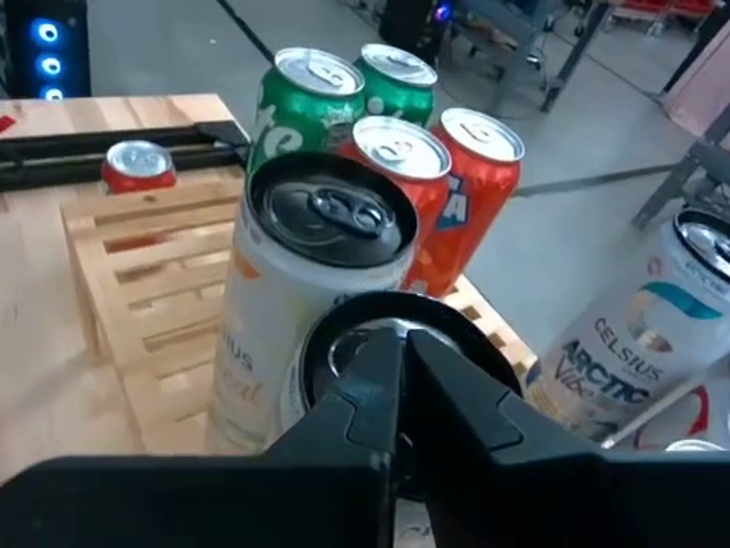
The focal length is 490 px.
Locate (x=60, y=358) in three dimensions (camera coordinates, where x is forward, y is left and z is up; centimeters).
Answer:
(42.6, 26.5, -7.3)

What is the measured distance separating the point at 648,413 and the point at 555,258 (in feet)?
7.20

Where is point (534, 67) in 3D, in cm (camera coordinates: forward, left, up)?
(353.7, -122.5, 148.8)

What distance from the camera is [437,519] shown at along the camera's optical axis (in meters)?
0.08

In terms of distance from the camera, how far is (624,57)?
16.816ft

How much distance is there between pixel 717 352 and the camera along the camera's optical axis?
0.21 meters

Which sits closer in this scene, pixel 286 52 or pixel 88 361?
pixel 286 52

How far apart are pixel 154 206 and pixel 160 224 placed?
0.78 inches

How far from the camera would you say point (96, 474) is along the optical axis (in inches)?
1.33

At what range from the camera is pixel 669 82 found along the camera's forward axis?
178.52 inches

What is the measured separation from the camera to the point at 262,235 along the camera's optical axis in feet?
0.45

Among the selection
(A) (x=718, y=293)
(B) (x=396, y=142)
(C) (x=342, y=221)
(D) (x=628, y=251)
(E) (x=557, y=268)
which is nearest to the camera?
(C) (x=342, y=221)

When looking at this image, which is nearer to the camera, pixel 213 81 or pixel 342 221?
pixel 342 221

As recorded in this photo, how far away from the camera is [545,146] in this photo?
10.290ft

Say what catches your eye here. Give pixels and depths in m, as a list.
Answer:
- red can (137, 165): 0.443 m
- black-topped can (336, 338): 0.118 m

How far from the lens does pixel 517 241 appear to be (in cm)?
231.4

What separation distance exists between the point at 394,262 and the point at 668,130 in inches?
189.21

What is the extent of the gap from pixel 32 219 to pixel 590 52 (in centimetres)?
563.6
